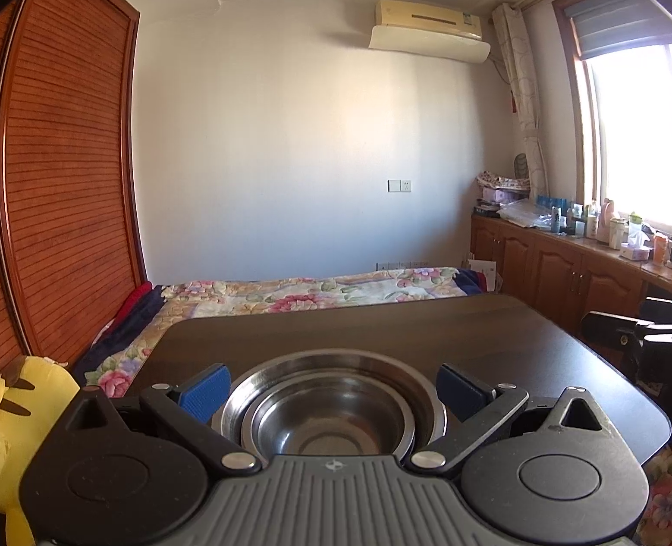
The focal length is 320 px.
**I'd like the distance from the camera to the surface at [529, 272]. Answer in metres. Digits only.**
1.664

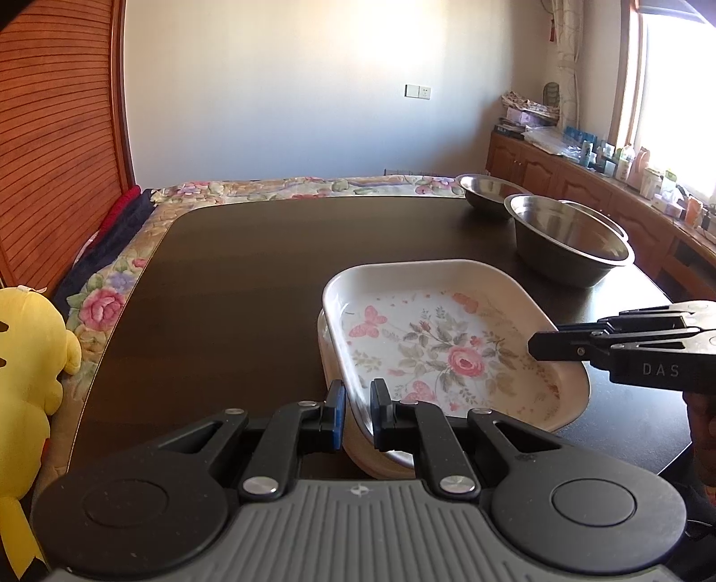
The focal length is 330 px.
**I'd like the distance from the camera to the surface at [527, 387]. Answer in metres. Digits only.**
0.179

